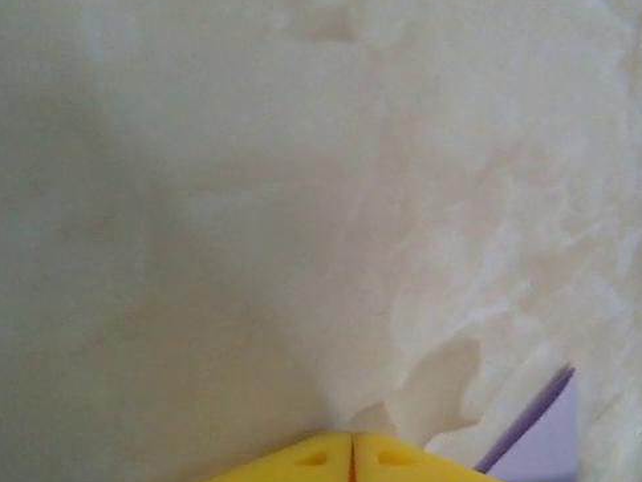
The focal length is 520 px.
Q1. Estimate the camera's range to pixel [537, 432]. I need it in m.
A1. 0.148m

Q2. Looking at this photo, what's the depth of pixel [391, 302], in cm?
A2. 9.6cm

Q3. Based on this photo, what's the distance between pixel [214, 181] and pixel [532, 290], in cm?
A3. 9.0cm

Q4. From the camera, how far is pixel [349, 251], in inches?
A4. 3.4in

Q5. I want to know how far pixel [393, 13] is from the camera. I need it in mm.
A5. 81mm

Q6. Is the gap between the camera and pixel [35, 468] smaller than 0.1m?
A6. yes

